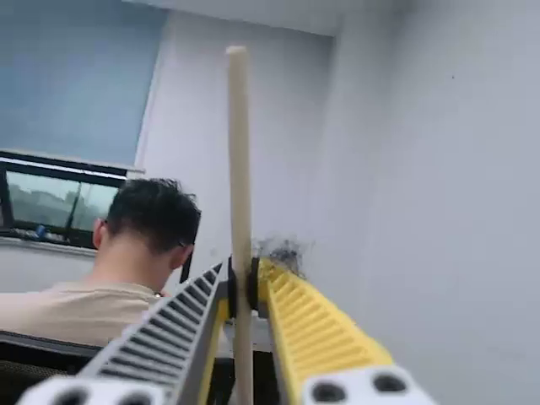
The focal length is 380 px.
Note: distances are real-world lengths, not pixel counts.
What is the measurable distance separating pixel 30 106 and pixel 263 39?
58.44 inches

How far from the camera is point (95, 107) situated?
7.702ft

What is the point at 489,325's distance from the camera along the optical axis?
1.07 metres

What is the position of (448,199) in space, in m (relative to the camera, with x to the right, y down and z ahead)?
(0.671, 0.008, 1.373)

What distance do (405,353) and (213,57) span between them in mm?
1947

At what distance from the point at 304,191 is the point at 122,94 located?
49.75 inches

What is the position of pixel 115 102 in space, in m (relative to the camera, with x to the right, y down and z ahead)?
(-0.892, -0.583, 2.360)

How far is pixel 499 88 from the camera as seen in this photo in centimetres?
120.2

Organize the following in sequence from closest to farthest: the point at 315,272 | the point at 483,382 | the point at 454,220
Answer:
the point at 483,382 → the point at 454,220 → the point at 315,272

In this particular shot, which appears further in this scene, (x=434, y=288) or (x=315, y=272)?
(x=315, y=272)

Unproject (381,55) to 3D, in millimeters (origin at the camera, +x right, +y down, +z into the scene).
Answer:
(661, -775, 2096)

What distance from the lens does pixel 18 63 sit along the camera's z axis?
236.1cm

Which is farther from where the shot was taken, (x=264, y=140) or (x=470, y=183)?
(x=264, y=140)

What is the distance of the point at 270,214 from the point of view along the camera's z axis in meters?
2.23

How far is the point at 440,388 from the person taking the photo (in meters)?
1.22

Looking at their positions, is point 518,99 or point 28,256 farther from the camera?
point 28,256

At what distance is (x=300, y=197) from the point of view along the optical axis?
7.380 ft

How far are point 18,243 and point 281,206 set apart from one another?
1586mm

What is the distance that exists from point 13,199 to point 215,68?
1456 millimetres

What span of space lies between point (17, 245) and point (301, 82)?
77.93 inches

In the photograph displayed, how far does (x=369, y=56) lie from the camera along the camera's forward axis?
2.11 meters

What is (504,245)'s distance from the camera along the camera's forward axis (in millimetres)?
1071

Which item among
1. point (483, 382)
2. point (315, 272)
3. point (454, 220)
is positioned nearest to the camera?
point (483, 382)
